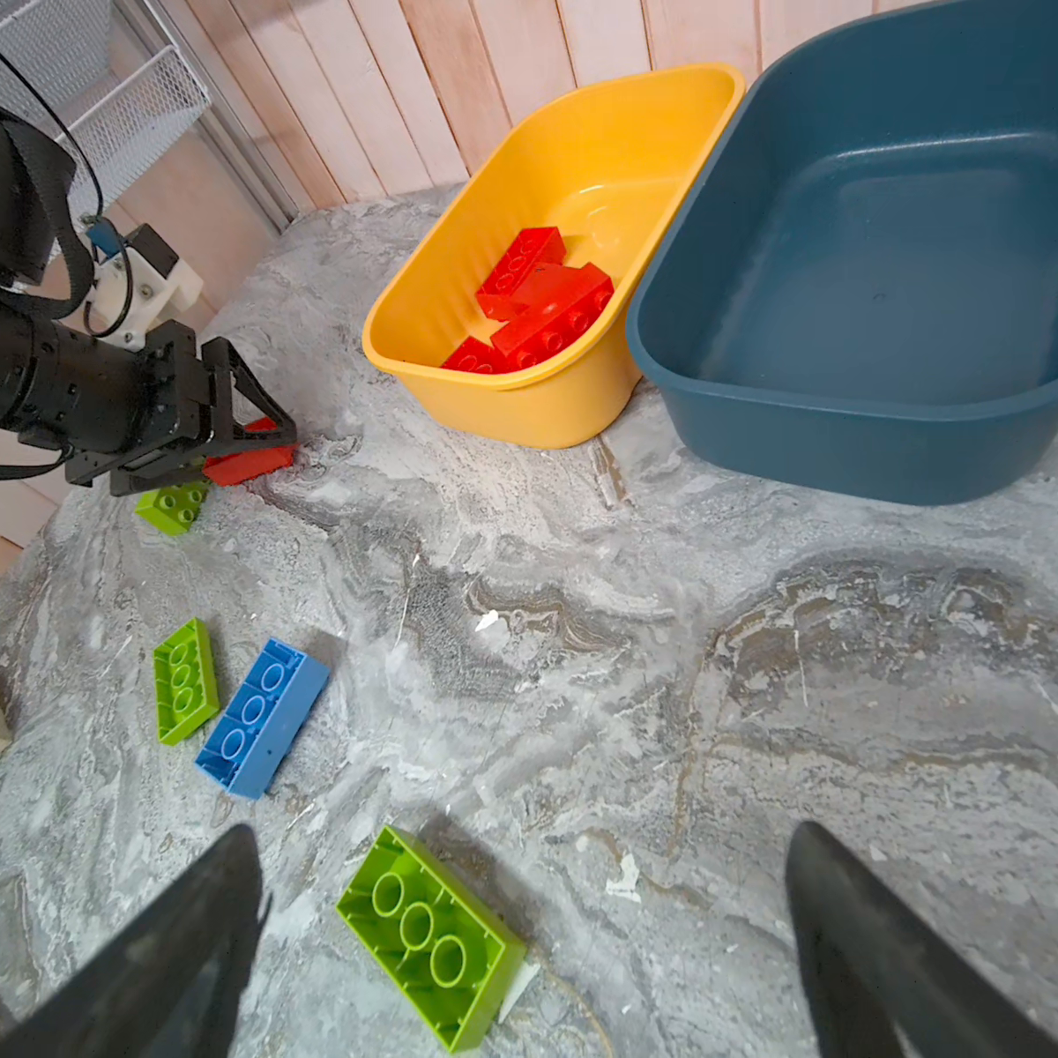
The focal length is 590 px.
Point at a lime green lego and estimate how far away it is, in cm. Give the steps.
Position in the image: (447, 949)
Opposite edges: (360, 868), (498, 1010)
Span in pixels = √((498 - 360)² + (1010 - 868)²) = 198 px
Real span ≈ 7.0 cm
Distance = focal length · real span / span in pixels = 590 · 7.0 / 198 = 20.9 cm
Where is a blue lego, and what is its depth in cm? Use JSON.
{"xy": [253, 736], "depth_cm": 29.4}
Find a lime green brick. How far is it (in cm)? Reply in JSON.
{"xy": [170, 509], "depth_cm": 43.2}
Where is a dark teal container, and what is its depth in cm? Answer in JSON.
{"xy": [905, 273], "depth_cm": 29.4}
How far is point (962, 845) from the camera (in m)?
0.18
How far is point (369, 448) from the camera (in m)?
0.41
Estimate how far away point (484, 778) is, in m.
0.25
